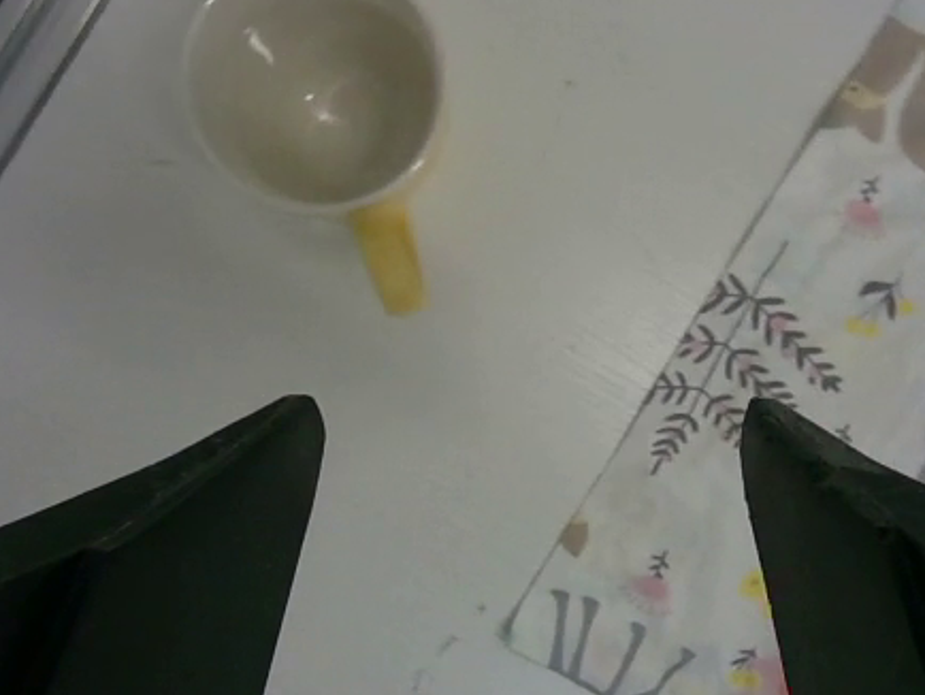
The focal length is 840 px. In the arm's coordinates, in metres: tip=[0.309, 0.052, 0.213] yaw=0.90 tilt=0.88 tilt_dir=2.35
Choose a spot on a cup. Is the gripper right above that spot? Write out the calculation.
Cup: pixel (314, 77)
Where the gripper would land: (481, 355)
Offset right in the picture ≈ -0.067 m
Offset up in the picture ≈ 0.113 m
Picture right, in the arm's axes = (cos(yaw), sin(yaw)) = (cos(0.90), sin(0.90)) = (0.622, 0.783)
Picture up, in the arm's axes = (-sin(yaw), cos(yaw)) = (-0.783, 0.622)
Move = offset right × picture right + offset up × picture up = -0.067 × (0.622, 0.783) + 0.113 × (-0.783, 0.622) = (-0.130, 0.018) m
Goal = tip + move = (0.309, 0.052) + (-0.130, 0.018) = (0.179, 0.070) m
Distance to move = √((-0.130)² + 0.018²) = 0.131 m
Lined up (within 0.02 m)? 0.131 ≥ 0.02, so no
